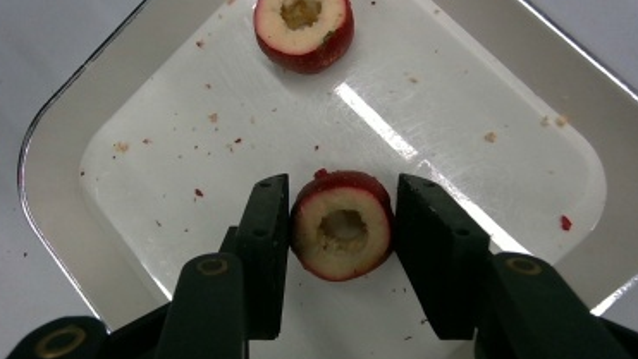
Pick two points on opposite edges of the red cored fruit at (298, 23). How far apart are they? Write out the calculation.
Actual size ≈ 2.8 cm
Edges: (255, 23), (353, 23)
Size in pixels = 353 − 255 = 98 px
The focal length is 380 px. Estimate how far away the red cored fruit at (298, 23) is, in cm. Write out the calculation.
Depth = focal length × actual size ÷ size in pixels = 380 × 2.8 ÷ 98 = 10.9 cm
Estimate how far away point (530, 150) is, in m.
0.11
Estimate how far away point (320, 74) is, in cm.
12.2
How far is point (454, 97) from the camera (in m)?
0.11
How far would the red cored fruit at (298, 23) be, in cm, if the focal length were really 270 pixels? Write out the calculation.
Depth = focal length × actual size ÷ size in pixels = 270 × 2.8 ÷ 98 = 7.7 cm
